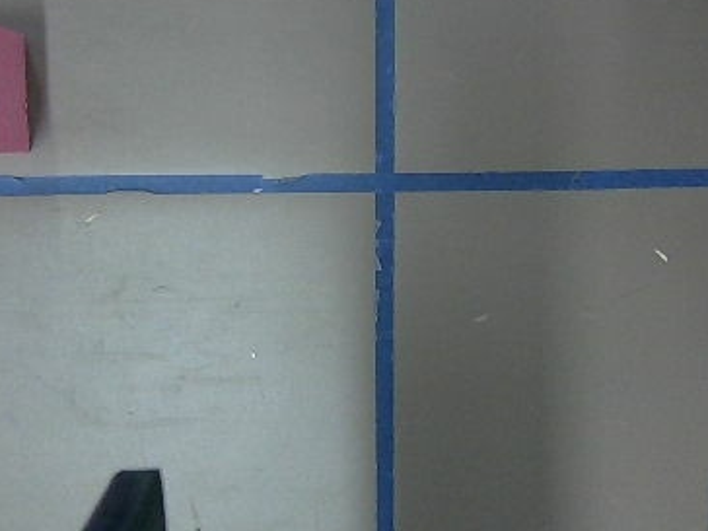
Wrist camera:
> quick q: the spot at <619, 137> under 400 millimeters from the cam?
nope
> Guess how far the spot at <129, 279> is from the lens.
~483 millimeters
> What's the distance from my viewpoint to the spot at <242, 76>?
~467 millimeters
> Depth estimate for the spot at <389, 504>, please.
~504 millimeters
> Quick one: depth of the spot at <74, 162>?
~473 millimeters
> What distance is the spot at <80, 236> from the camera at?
~479 millimeters
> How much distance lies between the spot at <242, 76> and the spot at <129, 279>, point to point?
~122 millimeters
